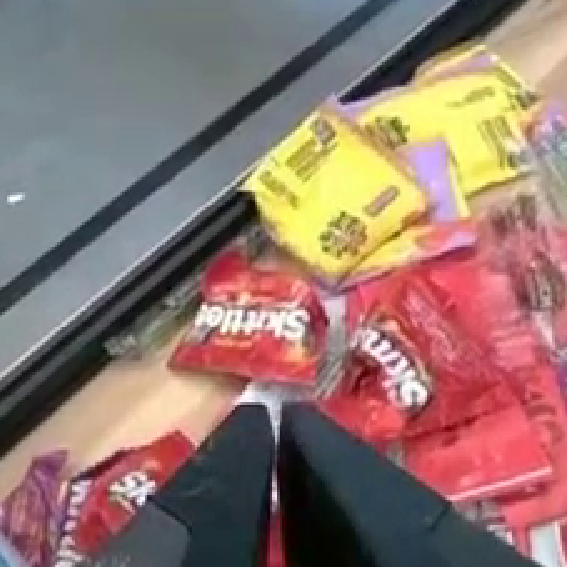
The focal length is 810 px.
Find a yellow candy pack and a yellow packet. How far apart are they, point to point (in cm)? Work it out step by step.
Yellow candy pack: pixel (463, 108), depth ≈ 40.7 cm
Yellow packet: pixel (335, 193), depth ≈ 38.4 cm
Gap across the image ≈ 8.3 cm
Depth gap = 40.7 − 38.4 = 2.3 cm
Total distance = √(gap across the image² + depth gap²) = √(8.3² + 2.3²) = 8.6 cm
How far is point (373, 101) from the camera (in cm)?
41.3
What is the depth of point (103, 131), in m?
2.134
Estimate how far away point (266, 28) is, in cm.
225.2
